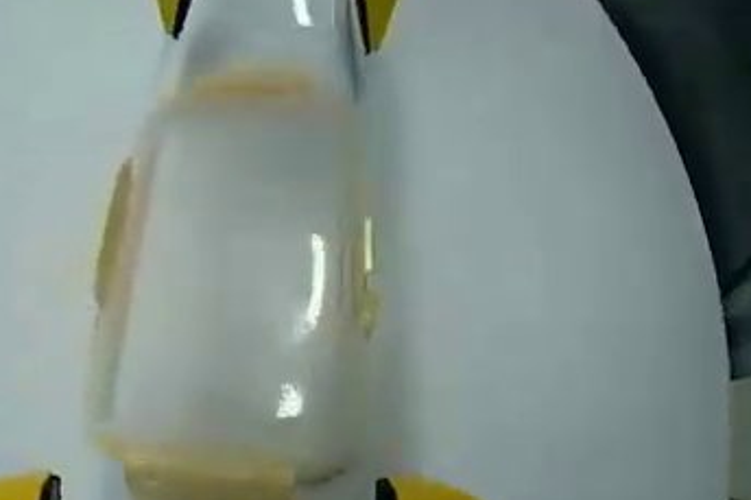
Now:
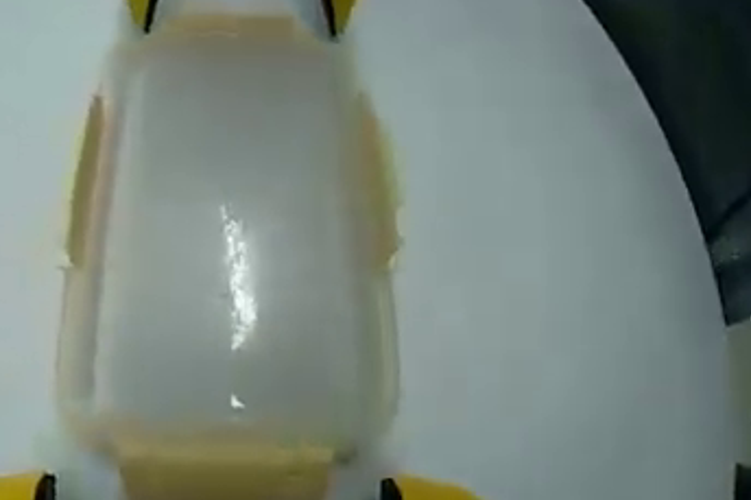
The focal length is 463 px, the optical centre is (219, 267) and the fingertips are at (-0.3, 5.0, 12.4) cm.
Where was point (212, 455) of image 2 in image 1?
[206, 469]
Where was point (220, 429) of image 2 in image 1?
[217, 449]
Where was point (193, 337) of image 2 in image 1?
[202, 367]
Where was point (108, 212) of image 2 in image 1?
[135, 258]
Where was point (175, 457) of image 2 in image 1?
[175, 469]
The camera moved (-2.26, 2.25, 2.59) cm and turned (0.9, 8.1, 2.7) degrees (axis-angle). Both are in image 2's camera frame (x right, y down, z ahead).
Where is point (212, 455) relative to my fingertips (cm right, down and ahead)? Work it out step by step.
In image 1: (206, 469)
Lens distortion: small
With the camera's turn undone = (206, 469) rotated by (-0.9, -8.1, -2.7) degrees = (149, 482)
Disparity in x = 149 - 212 = -63 px
Pixels from centre = 149 - 219 = -70 px
Depth = (focal length · move right - pixels from centre · move ahead) / disparity = (463 · (-2.26) - (-70) · 2.59) / (-63) = (-1046.38 - (-181.3)) / (-63) = -865.08 / (-63) = 13.7 cm
Right of the camera ≈ -0.2 cm
Down from the camera ≈ 6.0 cm
From the fingertips = (right, down, depth) - fingertips = (-0.2, 6.0, 13.7) - (-0.3, 5.0, 12.4) = (0.1, 1.0, 1.3) cm
Between the fingers? maybe
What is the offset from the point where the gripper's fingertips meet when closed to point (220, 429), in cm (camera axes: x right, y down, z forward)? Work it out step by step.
In image 1: (217, 449)
Lens distortion: small
With the camera's turn undone = (217, 449) rotated by (-0.9, -8.1, -2.7) degrees = (160, 461)
Disparity in x = 160 - 220 = -60 px
Pixels from centre = 160 - 219 = -59 px
Depth = (focal length · move right - pixels from centre · move ahead) / disparity = (463 · (-2.26) - (-59) · 2.59) / (-60) = (-1046.38 - (-152.81)) / (-60) = -893.57 / (-60) = 14.9 cm
Right of the camera ≈ 0.0 cm
Down from the camera ≈ 5.5 cm
From the fingertips = (right, down, depth) - fingertips = (0.0, 5.5, 14.9) - (-0.3, 5.0, 12.4) = (0.3, 0.5, 2.5) cm
Between the fingers? no
